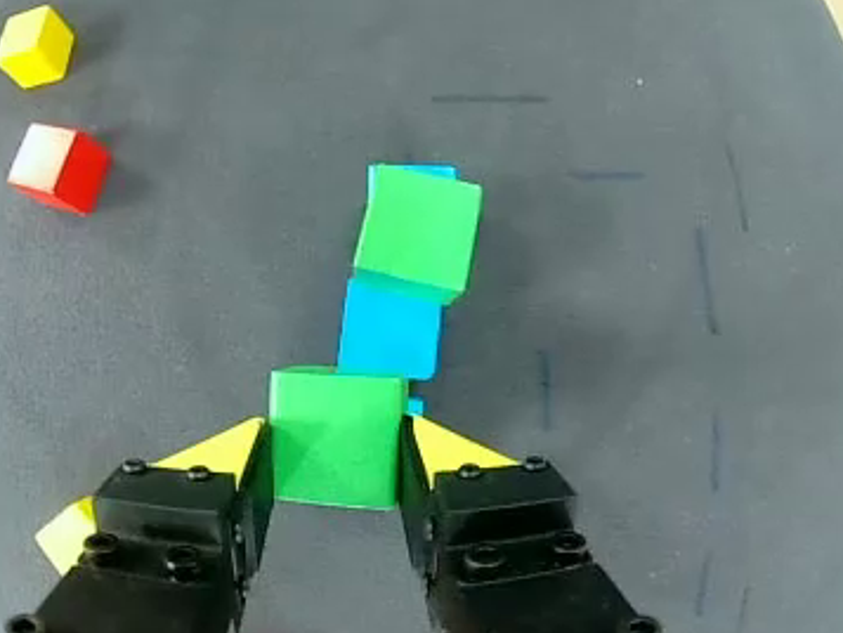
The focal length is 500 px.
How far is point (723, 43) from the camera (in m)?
0.205
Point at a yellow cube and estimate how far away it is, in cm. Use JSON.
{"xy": [36, 41], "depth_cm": 19.5}
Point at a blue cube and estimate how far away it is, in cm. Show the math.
Position in the image: (393, 329)
Endpoints: (344, 325), (438, 336)
Span in pixels = √((438 - 344)² + (336 - 325)²) = 95 px
Physical span ≈ 2.9 cm
Depth = focal length × physical span / span in pixels = 500 × 2.9 / 95 = 15.3 cm
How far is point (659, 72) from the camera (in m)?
0.202
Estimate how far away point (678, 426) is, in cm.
16.2
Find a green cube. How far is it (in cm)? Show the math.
Position in the image: (414, 249)
Endpoints: (405, 292), (434, 175)
Span in pixels = √((434 - 405)² + (292 - 175)²) = 121 px
Physical span ≈ 3.2 cm
Depth = focal length × physical span / span in pixels = 500 × 3.2 / 121 = 13.2 cm
